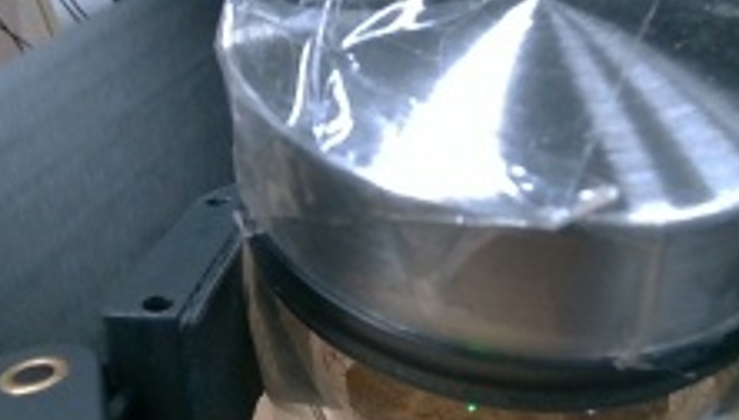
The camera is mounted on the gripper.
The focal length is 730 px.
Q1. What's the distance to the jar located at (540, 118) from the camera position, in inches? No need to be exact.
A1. 2 in.

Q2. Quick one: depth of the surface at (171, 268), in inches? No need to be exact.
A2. 3 in.

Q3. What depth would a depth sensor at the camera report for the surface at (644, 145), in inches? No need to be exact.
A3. 2 in.

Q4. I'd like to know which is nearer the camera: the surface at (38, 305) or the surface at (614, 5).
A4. The surface at (614, 5).

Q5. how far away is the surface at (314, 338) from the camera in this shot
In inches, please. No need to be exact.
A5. 3 in.

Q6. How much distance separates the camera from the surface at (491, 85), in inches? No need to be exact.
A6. 2 in.

